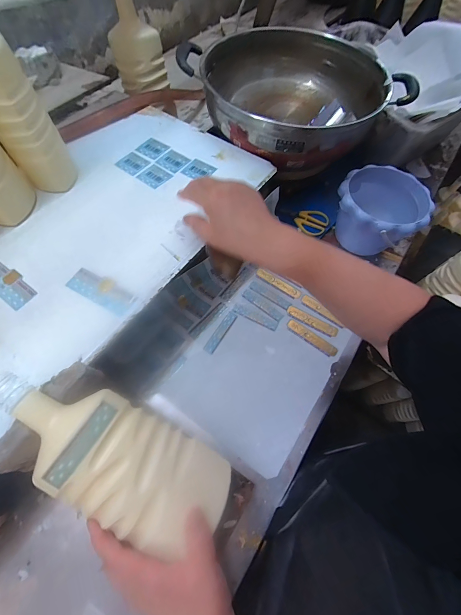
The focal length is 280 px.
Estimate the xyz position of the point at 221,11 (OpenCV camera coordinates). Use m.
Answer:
(-0.030, -1.031, 0.967)

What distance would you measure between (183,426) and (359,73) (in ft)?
2.352

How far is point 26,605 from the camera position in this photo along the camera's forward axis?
0.318 m

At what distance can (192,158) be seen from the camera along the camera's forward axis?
1.562 feet

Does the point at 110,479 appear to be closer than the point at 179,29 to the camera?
Yes

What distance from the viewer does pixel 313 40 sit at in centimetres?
56.2

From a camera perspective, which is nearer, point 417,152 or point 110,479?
point 110,479

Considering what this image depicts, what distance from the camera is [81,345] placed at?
13.20 inches

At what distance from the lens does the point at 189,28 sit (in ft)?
3.033

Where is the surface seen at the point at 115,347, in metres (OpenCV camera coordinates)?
(-0.176, 0.061, 0.427)

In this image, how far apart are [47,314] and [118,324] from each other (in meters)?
0.094

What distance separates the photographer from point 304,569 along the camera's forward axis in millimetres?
247

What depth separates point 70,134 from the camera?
492mm

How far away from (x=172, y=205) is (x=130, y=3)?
1.259 feet

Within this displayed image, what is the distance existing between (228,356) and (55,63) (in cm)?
68.8

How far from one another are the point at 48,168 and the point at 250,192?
1.007ft

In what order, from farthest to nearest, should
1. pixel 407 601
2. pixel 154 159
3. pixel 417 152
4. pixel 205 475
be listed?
pixel 417 152
pixel 154 159
pixel 205 475
pixel 407 601

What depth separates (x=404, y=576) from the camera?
19.0cm

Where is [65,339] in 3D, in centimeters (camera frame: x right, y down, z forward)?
(-20.2, 3.9, 33.9)

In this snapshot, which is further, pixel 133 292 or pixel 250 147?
pixel 250 147

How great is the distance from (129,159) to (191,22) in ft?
2.691

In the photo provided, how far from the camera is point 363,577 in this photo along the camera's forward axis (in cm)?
20.7

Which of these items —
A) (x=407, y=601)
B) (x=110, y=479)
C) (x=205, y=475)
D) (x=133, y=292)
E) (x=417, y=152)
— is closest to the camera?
(x=407, y=601)
